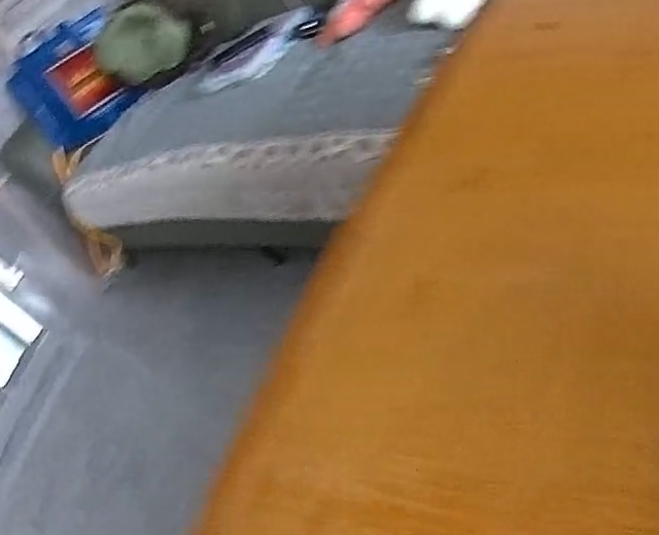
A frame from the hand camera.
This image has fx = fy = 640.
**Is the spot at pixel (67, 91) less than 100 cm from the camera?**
no

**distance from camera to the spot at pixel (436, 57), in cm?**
Depth: 101.4 cm.

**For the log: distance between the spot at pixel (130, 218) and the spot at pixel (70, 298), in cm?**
It's about 81.3 cm.

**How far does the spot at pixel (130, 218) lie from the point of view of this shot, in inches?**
The camera is 59.6 in from the spot at pixel (130, 218).

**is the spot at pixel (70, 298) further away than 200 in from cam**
no

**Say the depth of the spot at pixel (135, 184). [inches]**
Estimated at 54.4 in.

